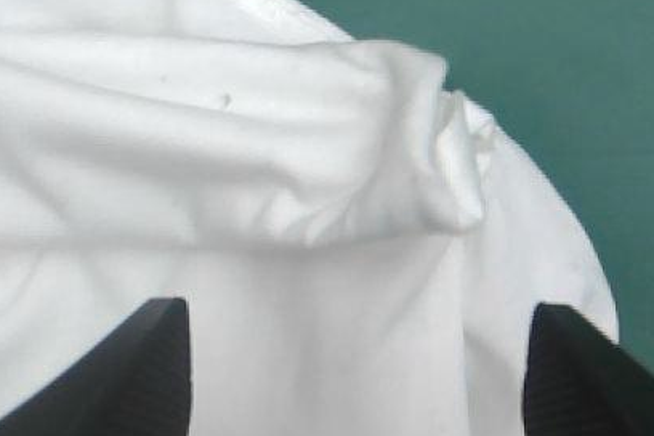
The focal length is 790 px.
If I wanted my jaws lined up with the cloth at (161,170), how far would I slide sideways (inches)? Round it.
Left 2 inches

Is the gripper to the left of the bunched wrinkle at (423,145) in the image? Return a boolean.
True

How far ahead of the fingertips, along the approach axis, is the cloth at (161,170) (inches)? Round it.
Around 3 inches

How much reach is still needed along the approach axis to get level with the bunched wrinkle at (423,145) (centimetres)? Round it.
Around 4 centimetres

